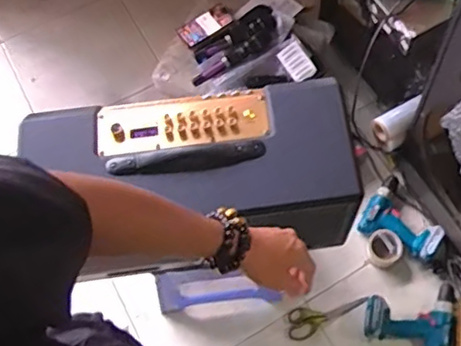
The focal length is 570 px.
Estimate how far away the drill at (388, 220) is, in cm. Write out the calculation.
Edges: (367, 201), (443, 239)
True size across the line of sight ≈ 22.4 cm
Size in pixels = √((443 − 367)² + (239 − 201)²) = 85 px
Distance from the camera = focal length × true size / size in pixels = 570 × 22.4 / 85 = 150.2 cm
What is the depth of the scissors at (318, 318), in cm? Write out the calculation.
Edges: (287, 314), (365, 302)
True size across the line of sight ≈ 19.9 cm
Size in pixels = √((365 − 287)² + (314 − 302)²) = 79 px
Distance from the camera = focal length × true size / size in pixels = 570 × 19.9 / 79 = 143.6 cm
